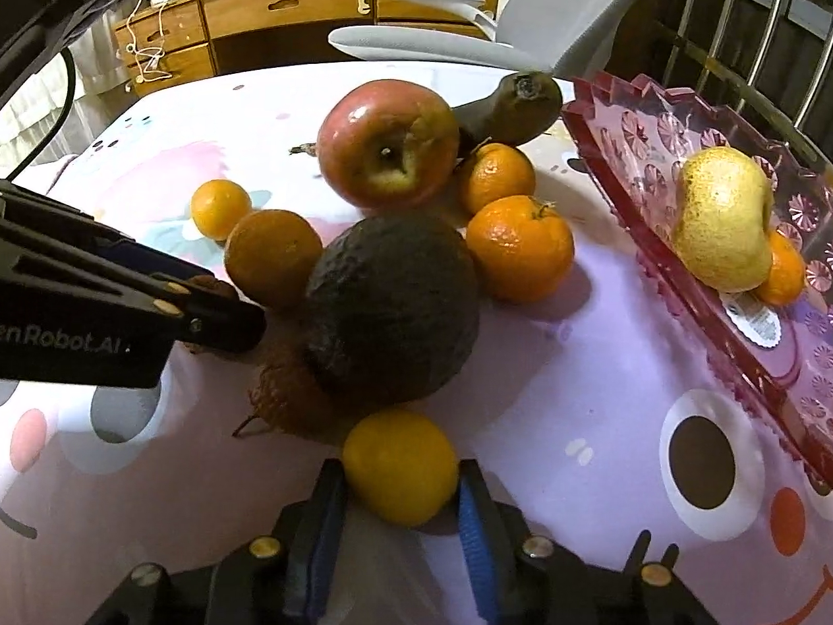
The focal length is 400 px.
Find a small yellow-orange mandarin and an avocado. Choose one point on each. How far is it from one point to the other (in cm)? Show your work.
Small yellow-orange mandarin: at (402, 471), depth ≈ 10.3 cm
Avocado: at (398, 314), depth ≈ 10.2 cm
Gap in the image plane ≈ 4.1 cm
Depth gap = 10.3 − 10.2 = 0.1 cm
Straight-line distance = √(gap in the image plane² + depth gap²) = √(4.1² + 0.1²) = 4.1 cm
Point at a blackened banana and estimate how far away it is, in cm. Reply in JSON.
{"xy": [509, 103], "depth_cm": 12.3}
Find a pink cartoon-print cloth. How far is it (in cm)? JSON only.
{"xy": [529, 373], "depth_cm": 14.8}
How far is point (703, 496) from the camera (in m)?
0.120
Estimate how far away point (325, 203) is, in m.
0.197
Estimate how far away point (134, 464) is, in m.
0.130
